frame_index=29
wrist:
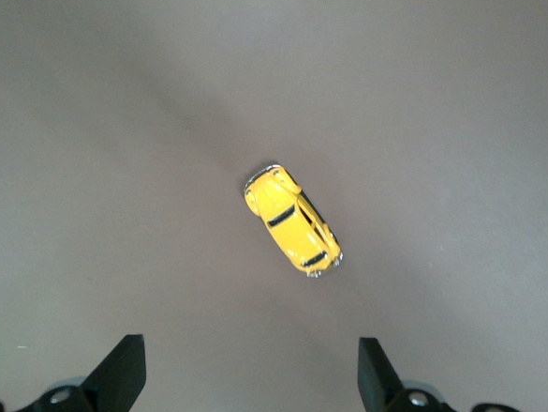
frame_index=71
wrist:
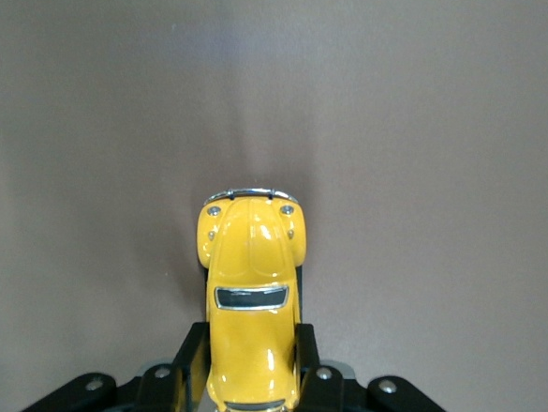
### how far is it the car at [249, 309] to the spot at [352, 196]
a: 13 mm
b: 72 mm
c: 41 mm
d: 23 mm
b

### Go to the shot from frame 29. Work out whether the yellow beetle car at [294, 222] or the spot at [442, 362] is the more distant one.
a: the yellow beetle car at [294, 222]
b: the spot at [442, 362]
b

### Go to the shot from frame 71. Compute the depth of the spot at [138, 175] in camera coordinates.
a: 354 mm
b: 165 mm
b

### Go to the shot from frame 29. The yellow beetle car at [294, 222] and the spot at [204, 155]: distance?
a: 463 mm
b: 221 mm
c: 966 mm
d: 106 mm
d

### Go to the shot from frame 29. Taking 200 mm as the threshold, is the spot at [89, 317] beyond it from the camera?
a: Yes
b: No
a

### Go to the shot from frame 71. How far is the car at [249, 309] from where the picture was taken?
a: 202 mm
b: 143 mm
b

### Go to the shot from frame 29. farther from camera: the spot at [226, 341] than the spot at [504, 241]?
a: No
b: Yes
b

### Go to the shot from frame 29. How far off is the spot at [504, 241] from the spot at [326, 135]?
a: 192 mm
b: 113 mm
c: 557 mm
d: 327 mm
a

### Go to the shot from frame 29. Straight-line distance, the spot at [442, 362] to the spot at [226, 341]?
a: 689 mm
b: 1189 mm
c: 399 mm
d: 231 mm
d

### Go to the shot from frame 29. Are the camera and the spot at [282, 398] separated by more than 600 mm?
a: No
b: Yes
a

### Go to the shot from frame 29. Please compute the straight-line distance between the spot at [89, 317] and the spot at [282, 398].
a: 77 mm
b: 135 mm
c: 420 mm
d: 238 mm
d

